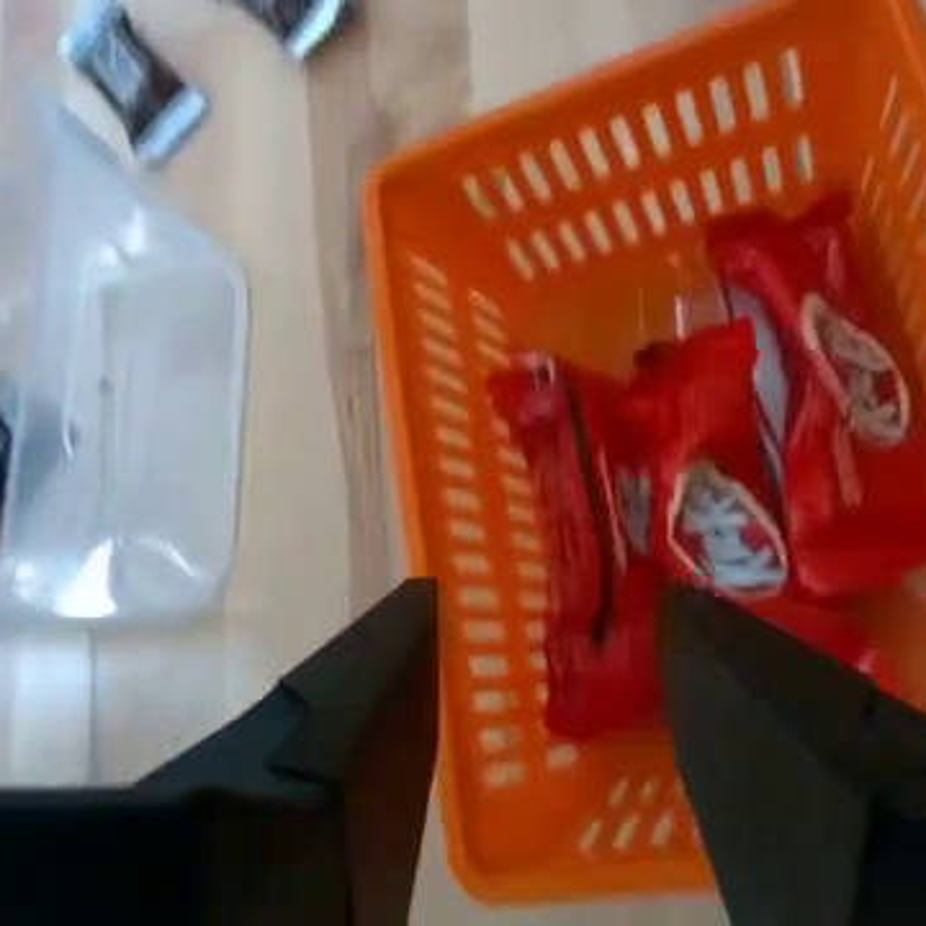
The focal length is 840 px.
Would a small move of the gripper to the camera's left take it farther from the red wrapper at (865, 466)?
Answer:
yes
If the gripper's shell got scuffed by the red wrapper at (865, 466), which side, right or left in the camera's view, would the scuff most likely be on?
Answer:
right
